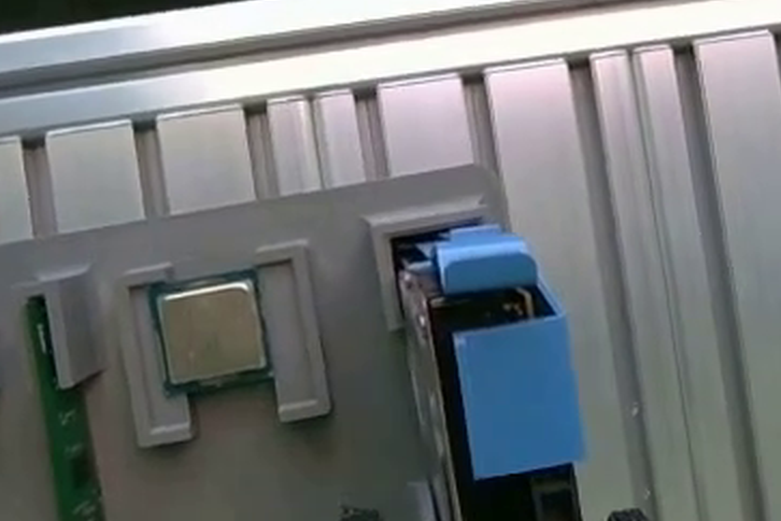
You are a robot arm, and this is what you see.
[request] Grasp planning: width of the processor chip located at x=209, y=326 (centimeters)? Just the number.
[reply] 3.3
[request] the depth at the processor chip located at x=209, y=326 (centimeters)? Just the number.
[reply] 28.2
